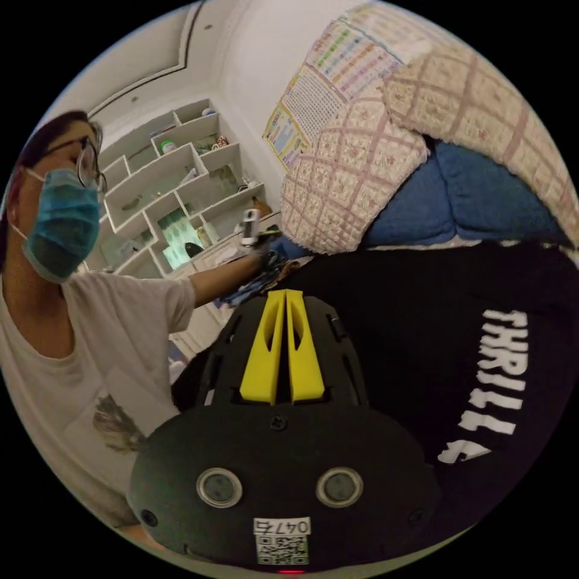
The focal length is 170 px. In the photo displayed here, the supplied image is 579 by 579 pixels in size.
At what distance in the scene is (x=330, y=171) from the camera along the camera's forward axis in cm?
65.5

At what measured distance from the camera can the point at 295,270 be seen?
0.90 m

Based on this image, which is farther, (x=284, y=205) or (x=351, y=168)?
(x=284, y=205)

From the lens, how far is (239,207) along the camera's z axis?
2.01 m

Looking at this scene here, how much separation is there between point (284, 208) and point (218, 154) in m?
1.31

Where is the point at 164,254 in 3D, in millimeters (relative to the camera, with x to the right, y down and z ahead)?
(-1600, -485, 1808)

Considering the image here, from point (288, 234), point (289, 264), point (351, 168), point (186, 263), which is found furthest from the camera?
point (186, 263)

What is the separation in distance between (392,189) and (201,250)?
173.1 cm

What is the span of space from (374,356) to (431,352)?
88mm

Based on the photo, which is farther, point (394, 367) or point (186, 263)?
point (186, 263)

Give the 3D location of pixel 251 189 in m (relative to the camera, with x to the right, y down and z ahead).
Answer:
(-0.407, -1.137, 1.644)

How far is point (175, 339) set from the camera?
59.92 inches

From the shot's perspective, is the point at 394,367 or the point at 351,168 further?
the point at 351,168

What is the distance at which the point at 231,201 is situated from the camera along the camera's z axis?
1682 millimetres

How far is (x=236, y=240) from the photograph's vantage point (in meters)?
1.63

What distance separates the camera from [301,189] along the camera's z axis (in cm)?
91.5

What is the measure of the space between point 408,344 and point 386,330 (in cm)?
5.2

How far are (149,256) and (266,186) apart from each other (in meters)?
1.55

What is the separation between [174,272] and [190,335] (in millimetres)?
674

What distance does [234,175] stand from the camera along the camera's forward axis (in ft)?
6.83

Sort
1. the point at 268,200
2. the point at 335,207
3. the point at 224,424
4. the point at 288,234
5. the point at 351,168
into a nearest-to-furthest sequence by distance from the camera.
the point at 224,424, the point at 351,168, the point at 335,207, the point at 288,234, the point at 268,200

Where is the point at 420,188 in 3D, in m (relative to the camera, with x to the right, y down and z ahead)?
(0.411, -0.323, 0.372)

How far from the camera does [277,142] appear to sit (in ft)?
4.40
